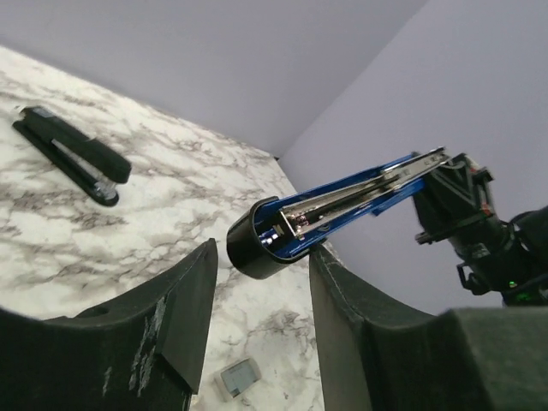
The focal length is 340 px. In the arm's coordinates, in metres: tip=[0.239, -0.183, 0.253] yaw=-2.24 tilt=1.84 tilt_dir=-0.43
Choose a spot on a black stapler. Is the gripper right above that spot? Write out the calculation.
Black stapler: at (92, 164)
Going straight down, the gripper lands at: (261, 251)
Error right in the image ~ -0.127 m
Error up in the image ~ 0.260 m
Image right, in the arm's axes = (cos(yaw), sin(yaw)) = (cos(-2.24), sin(-2.24)) = (-0.620, -0.784)
Image up, in the arm's axes = (-sin(yaw), cos(yaw)) = (0.784, -0.620)
Move = error right * image right + error up * image up = -0.127 * (-0.620, -0.784) + 0.260 * (0.784, -0.620) = (0.283, -0.062) m
New position = tip + move = (0.239, -0.183) + (0.283, -0.062) = (0.522, -0.245) m
Distance to move = sqrt(0.283**2 + (-0.062)**2) = 0.290 m
Lined up (within 0.02 m)? 0.290 >= 0.02, so no
